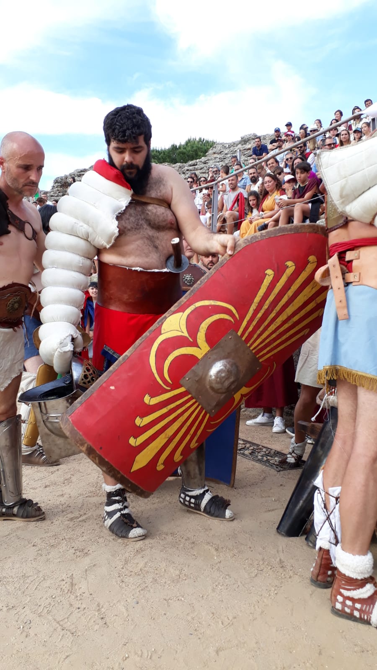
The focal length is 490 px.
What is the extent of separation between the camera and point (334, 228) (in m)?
1.76

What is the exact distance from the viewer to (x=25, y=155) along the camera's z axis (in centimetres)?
226

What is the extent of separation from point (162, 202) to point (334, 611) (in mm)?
1839

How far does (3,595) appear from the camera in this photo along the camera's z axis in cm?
182

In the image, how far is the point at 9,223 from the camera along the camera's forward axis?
7.69 feet

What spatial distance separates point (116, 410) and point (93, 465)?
167 centimetres

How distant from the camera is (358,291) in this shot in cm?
165

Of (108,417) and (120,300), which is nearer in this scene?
(108,417)

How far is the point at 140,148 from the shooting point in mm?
2262

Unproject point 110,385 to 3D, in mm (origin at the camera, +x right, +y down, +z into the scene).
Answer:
(-301, 196, 1867)

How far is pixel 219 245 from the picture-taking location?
6.81 ft

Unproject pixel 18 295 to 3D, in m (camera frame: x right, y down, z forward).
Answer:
(-0.83, -0.19, 2.37)

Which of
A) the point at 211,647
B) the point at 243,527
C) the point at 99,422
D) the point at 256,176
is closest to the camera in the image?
the point at 211,647

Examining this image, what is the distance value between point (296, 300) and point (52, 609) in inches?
59.4

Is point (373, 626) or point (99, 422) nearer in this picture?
point (373, 626)

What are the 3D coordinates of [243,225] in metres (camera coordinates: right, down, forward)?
(0.71, -1.42, 6.32)

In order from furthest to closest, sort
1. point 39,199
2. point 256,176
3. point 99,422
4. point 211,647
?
1. point 39,199
2. point 256,176
3. point 99,422
4. point 211,647

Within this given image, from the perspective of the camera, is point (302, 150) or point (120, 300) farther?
point (302, 150)

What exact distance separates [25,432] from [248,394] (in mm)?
2143

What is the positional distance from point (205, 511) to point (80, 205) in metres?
1.59

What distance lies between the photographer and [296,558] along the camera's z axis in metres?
1.99

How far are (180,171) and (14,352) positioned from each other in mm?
23348

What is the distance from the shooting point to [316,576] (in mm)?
1776
